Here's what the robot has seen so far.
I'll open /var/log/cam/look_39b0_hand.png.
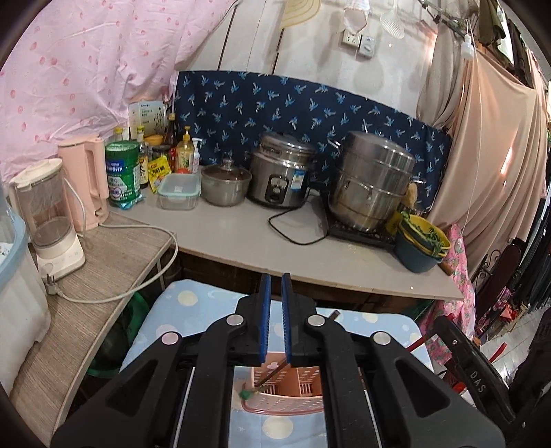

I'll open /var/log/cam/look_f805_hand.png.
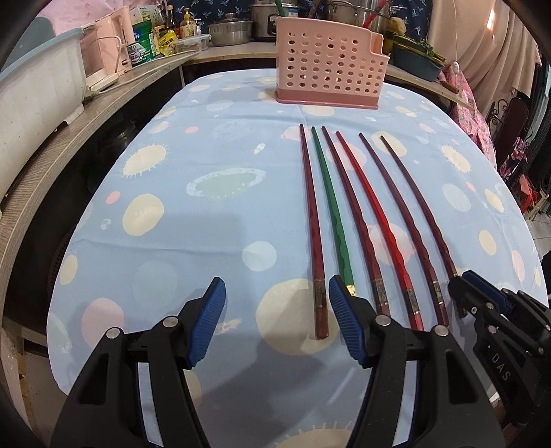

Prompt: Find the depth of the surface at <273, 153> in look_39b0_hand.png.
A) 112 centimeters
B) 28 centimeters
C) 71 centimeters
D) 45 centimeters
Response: C

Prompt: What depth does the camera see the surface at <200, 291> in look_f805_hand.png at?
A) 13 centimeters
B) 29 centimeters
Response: A

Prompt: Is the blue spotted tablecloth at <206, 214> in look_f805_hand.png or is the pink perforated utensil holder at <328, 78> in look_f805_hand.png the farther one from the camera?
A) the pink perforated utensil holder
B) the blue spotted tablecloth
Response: A

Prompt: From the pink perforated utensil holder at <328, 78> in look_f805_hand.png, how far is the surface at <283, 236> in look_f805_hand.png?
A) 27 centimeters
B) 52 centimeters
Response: A

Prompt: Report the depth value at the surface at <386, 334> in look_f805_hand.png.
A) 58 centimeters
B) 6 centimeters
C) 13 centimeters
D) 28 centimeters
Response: B

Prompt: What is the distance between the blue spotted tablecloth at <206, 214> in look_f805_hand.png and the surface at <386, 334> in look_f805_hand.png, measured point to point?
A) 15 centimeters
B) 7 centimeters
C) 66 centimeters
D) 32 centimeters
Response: A

